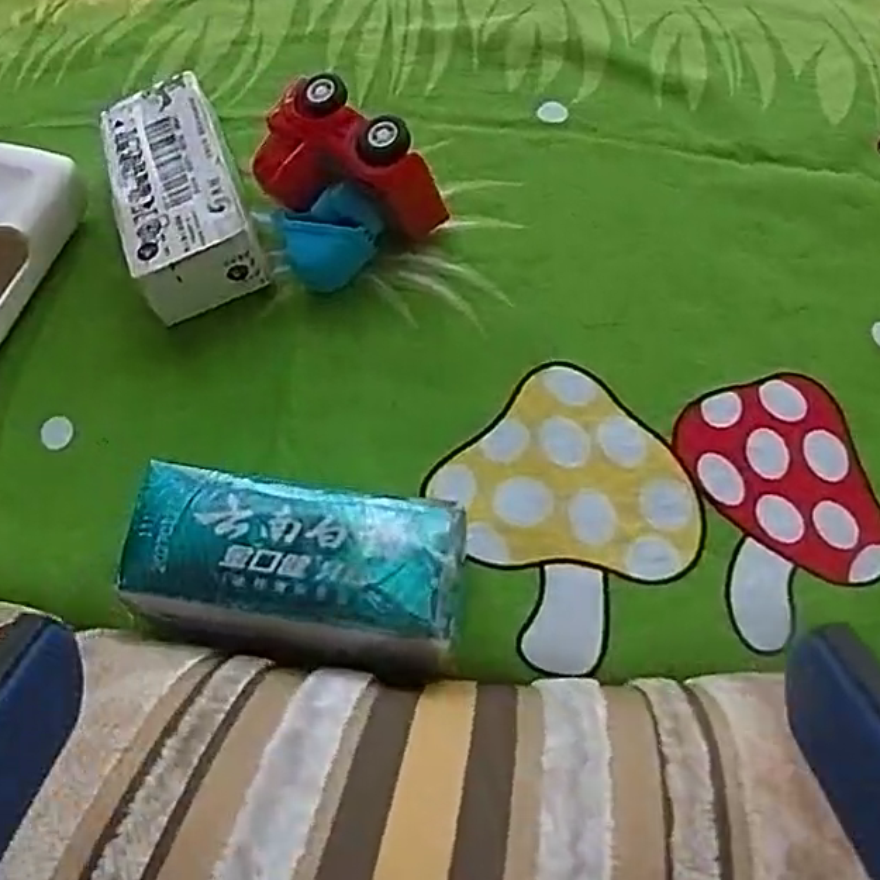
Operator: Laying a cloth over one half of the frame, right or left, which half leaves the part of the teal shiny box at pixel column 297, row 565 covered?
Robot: left
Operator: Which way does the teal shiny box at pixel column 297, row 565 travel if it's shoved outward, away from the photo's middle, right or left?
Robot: left
